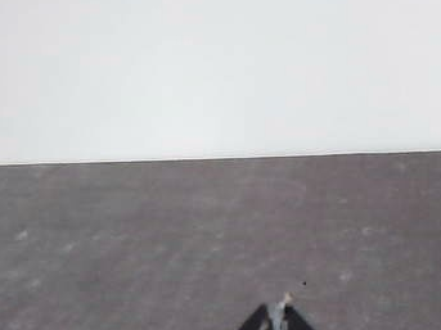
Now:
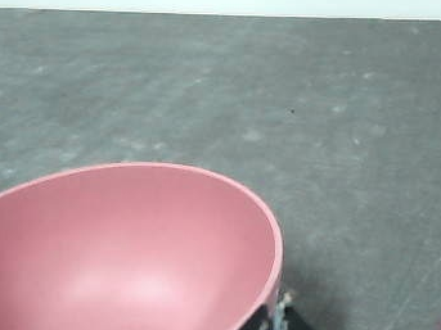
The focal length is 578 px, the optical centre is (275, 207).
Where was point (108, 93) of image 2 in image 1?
[136, 273]
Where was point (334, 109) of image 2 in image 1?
[342, 278]
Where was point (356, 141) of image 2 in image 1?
[366, 319]
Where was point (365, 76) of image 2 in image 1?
[364, 231]
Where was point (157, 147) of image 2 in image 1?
out of view
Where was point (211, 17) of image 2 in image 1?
[215, 161]
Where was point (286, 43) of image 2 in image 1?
[287, 191]
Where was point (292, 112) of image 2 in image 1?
[305, 285]
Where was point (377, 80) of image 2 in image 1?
[375, 236]
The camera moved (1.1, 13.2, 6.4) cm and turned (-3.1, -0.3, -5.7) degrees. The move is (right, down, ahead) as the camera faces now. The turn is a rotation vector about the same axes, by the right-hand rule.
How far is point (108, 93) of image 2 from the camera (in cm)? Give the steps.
Same point in image 1: (136, 273)
Lens distortion: small
Without the rotation = (136, 273) rotated by (3.1, 0.3, 5.7) degrees = (135, 228)
Parallax in y = 228 − 93 = 135 px
Pixels from centre = 228 − 207 = 21 px
Depth = (focal length × move down − pixels from centre × move ahead) ÷ parallax = (578 × 13.2 − 21 × 6.4) ÷ 135 = (7629.6 − 134.4) ÷ 135 = 7495.2 ÷ 135 = 55.5 cm
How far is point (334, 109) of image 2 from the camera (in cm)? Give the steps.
Same point in image 1: (342, 278)
Lens distortion: small
Without the rotation = (342, 278) rotated by (3.1, 0.3, 5.7) degrees = (339, 253)
Parallax in y = 253 − 109 = 144 px
Pixels from centre = 253 − 207 = 46 px
Depth = (focal length × move down − pixels from centre × move ahead) ÷ parallax = (578 × 13.2 − 46 × 6.4) ÷ 144 = (7629.6 − 294.4) ÷ 144 = 7335.2 ÷ 144 = 50.9 cm
